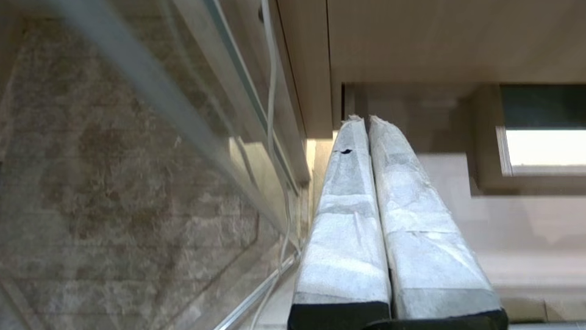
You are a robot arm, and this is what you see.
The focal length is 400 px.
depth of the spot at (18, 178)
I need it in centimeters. The estimated depth of the spot at (18, 178) from the camera is 104.6 centimeters.
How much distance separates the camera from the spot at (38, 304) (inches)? The spot at (38, 304) is at a depth of 37.3 inches.
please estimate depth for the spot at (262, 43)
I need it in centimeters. In this image, the depth of the spot at (262, 43) is roughly 44.7 centimeters.
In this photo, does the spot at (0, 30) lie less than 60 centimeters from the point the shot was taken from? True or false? false
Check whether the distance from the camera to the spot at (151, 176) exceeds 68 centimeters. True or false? true
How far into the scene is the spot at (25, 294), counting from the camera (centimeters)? The estimated depth of the spot at (25, 294) from the camera is 95.7 centimeters.
